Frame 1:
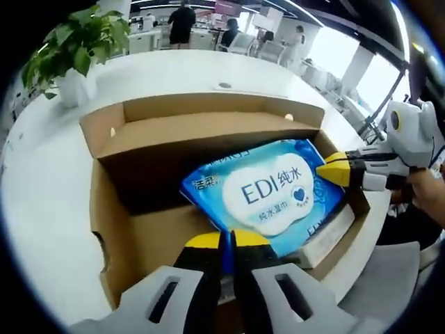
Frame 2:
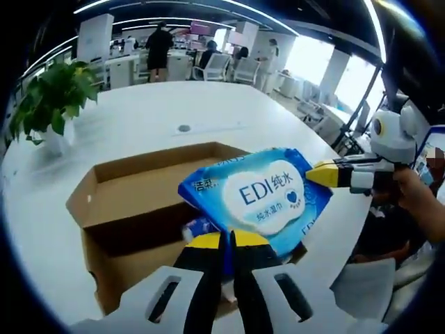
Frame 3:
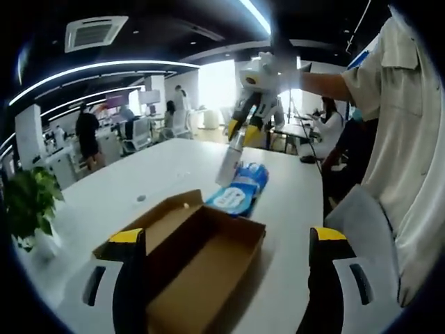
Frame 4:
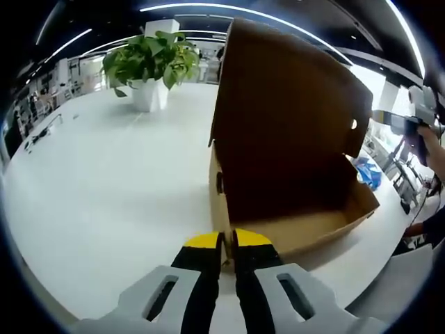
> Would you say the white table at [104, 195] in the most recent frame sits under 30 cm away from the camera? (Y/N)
Y.
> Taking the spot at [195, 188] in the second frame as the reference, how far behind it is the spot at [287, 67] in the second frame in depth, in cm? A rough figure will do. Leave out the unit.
390
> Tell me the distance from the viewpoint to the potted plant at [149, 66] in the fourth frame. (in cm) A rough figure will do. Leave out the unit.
31
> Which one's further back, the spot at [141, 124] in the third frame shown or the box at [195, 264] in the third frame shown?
spot at [141, 124] in the third frame shown
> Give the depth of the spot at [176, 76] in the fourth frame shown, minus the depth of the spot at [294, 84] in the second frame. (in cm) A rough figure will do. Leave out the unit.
-339
